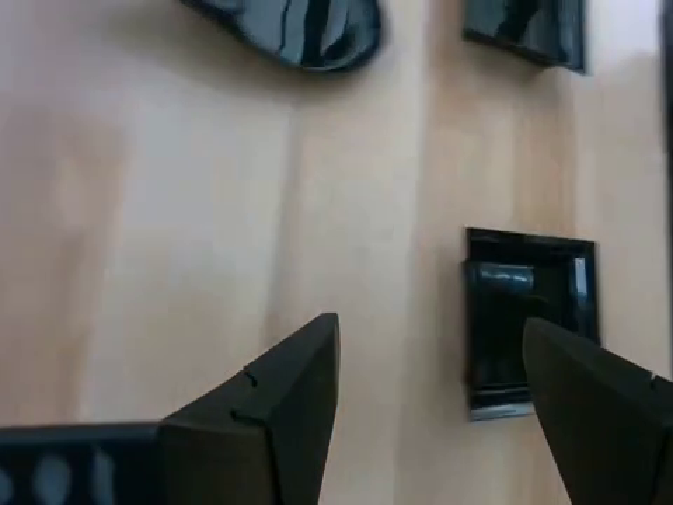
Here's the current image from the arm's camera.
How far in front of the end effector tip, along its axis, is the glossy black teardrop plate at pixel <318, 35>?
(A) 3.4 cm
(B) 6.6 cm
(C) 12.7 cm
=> (B) 6.6 cm
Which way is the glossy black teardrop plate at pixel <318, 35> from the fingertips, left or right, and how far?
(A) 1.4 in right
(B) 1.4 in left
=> (B) 1.4 in left
